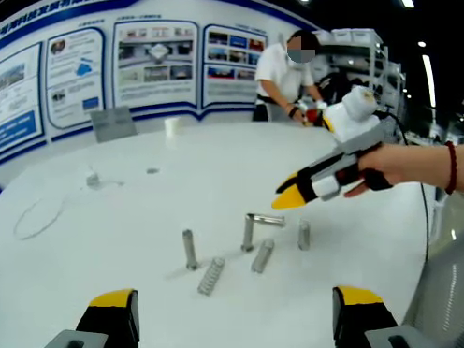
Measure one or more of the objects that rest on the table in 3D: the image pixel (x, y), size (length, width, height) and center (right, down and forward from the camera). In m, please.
- metal pin: [192, 264], [0.015, 0.008, 0.058], [-0.050, 0.093, 0.219] m

